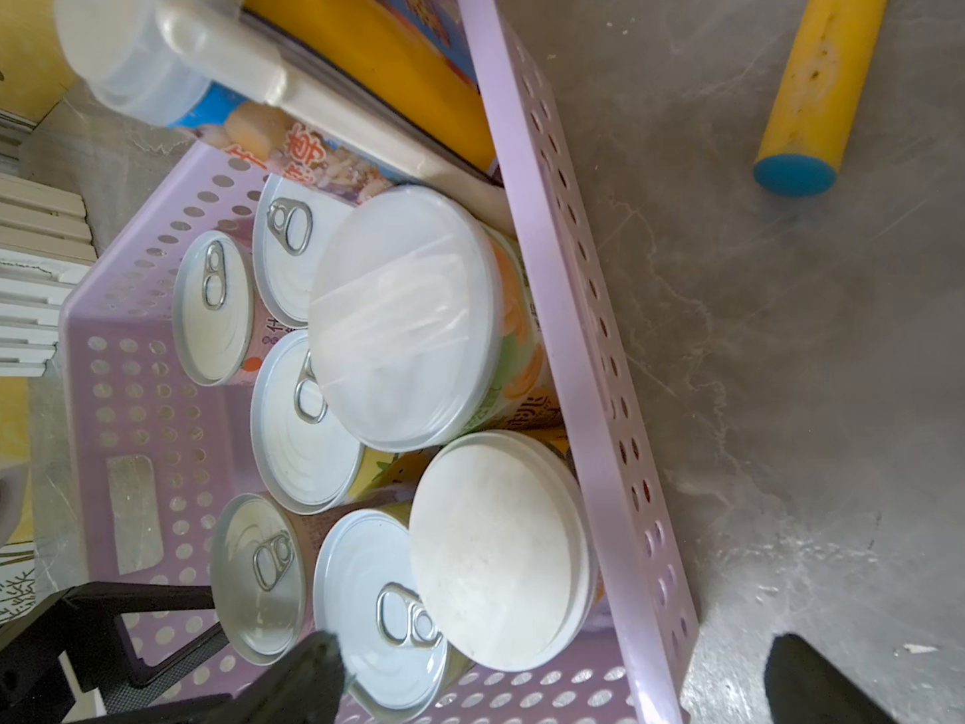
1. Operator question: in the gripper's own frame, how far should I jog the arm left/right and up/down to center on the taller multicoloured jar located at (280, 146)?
7.2 cm left, 9.1 cm up
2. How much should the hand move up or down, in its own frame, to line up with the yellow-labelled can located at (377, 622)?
6.4 cm down
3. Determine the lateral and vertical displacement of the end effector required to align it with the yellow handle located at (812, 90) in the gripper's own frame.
8.5 cm right, 10.7 cm up
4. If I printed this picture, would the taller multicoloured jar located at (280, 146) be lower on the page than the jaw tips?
no
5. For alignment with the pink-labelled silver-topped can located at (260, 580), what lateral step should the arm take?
14.2 cm left
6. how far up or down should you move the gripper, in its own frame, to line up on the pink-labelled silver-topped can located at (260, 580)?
8.6 cm down
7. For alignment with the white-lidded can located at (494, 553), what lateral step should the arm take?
1.6 cm left
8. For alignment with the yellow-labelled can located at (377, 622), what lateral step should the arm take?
6.6 cm left
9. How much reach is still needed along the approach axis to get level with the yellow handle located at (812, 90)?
10.9 cm
